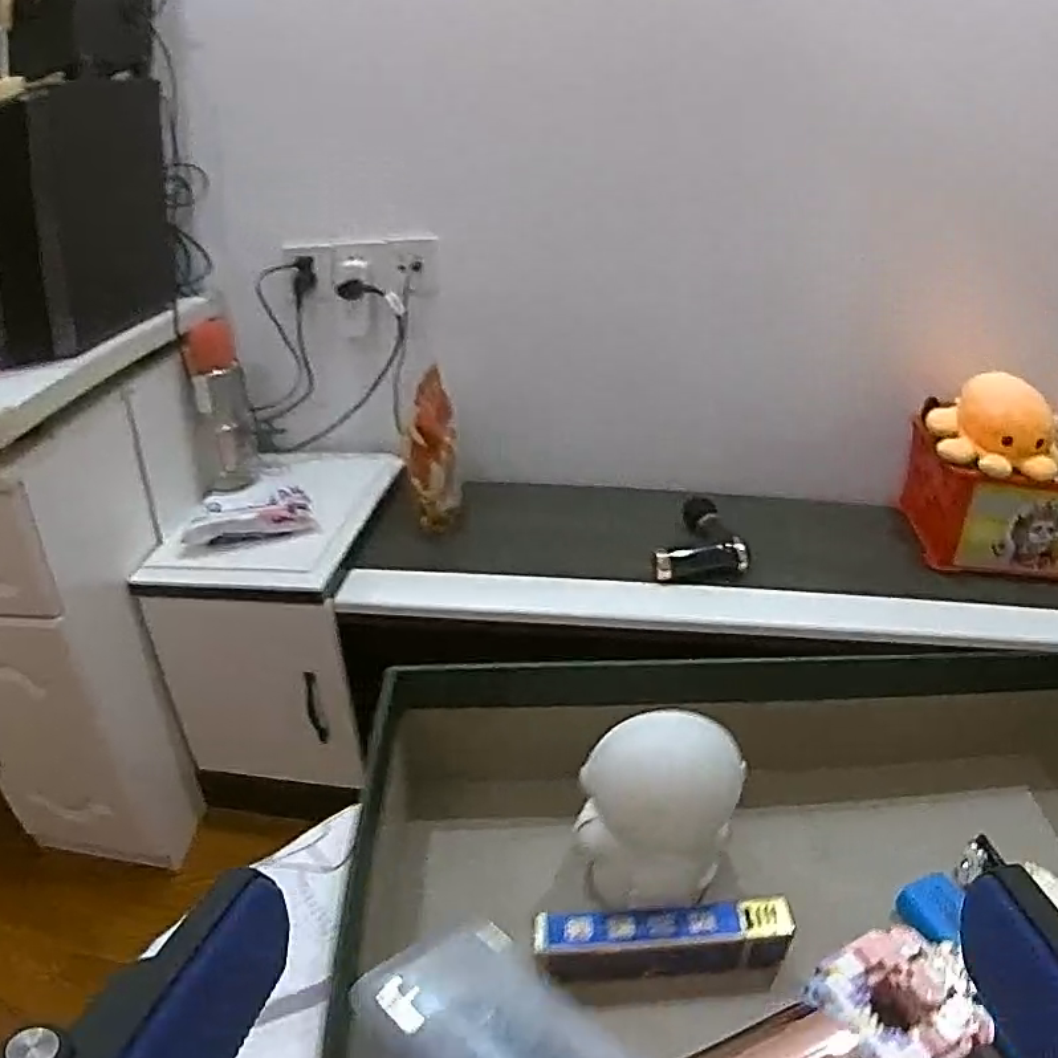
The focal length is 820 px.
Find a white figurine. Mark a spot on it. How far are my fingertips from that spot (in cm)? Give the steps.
Where the fingertips would meet: pixel (614, 850), depth ≈ 13.1 cm
White figurine: pixel (662, 778), depth ≈ 23.3 cm
Ahead = object depth − fingertip depth = 23.3 − 13.1 = 10.2 cm
Right of the fingertips ≈ 1.3 cm
Down from the fingertips ≈ 0.6 cm
Straight-line distance = √(ahead² + right² + down²) = √(10.2² + 1.3² + 0.6²) = 10.3 cm
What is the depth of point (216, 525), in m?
1.03
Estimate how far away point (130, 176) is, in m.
0.85
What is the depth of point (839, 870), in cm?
28.1
